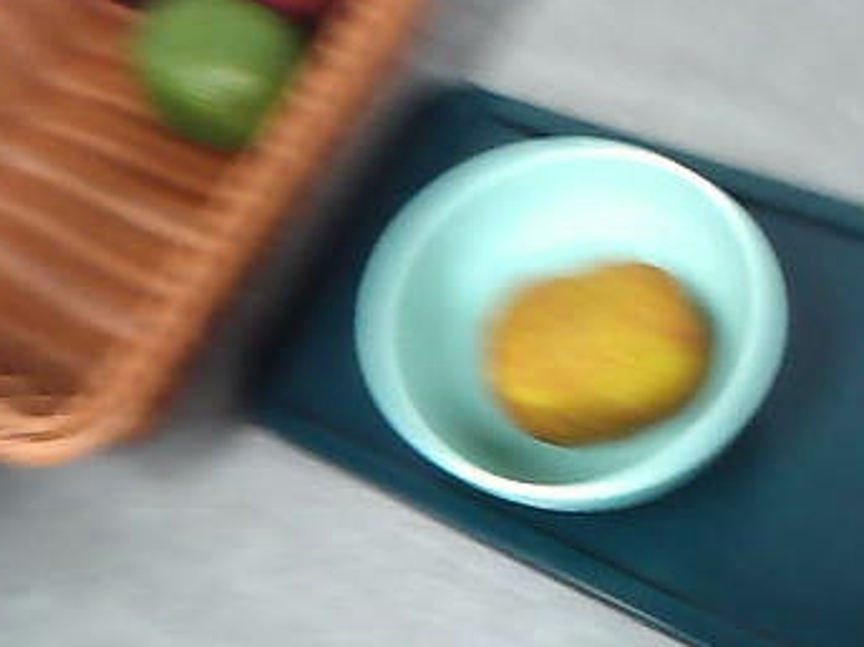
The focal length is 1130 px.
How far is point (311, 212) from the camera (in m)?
0.456
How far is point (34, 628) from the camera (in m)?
0.414
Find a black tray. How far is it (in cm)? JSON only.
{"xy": [862, 555], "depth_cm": 34.7}
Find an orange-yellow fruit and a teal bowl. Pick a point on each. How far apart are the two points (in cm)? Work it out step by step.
Orange-yellow fruit: at (603, 348), depth ≈ 34.5 cm
Teal bowl: at (552, 207), depth ≈ 38.0 cm
Offset in the image plane ≈ 5.1 cm
Depth offset = 38.0 - 34.5 = 3.5 cm
Distance = √(offset in the image plane² + depth offset²) = √(5.1² + 3.5²) = 6.2 cm
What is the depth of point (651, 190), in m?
0.362
